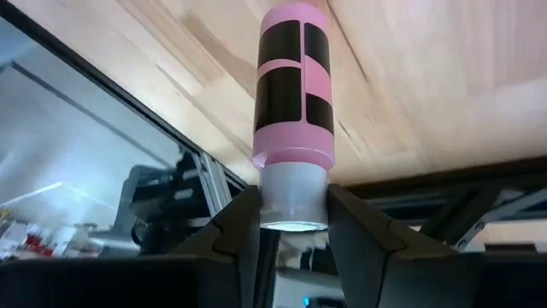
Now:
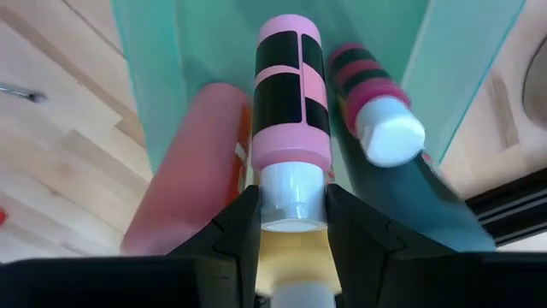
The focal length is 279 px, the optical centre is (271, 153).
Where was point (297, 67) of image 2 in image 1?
moved
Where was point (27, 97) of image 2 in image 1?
out of view
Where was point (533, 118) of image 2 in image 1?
out of view
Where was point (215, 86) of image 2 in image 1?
out of view
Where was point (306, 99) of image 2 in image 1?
moved
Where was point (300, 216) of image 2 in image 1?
moved
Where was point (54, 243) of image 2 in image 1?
[170, 13]
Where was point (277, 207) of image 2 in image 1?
moved
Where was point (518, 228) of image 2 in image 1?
out of view
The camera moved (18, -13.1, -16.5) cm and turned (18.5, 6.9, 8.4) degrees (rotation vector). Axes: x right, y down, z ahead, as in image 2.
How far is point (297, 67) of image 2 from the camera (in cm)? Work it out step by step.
Match in image 1: it moved, so can't triangulate
Depth ≈ 12.0 cm
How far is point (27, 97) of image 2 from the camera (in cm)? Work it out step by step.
Match in image 1: out of view, so can't triangulate
Depth ≈ 22.1 cm
